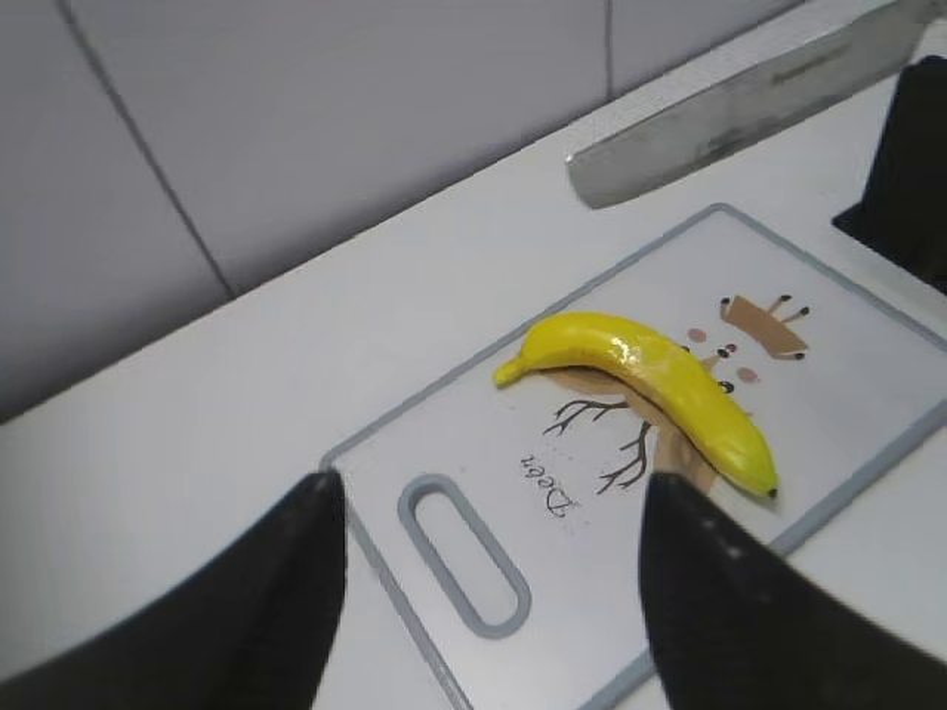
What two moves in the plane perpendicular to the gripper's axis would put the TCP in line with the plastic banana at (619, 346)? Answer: Right: 8.7 cm, down: 9.9 cm.
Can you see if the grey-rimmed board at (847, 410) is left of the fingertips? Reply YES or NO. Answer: NO.
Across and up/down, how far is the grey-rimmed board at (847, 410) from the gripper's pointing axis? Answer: Right: 22.2 cm, down: 12.8 cm.
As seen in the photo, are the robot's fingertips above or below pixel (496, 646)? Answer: Above.
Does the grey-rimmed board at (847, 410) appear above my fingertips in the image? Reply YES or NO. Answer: YES.
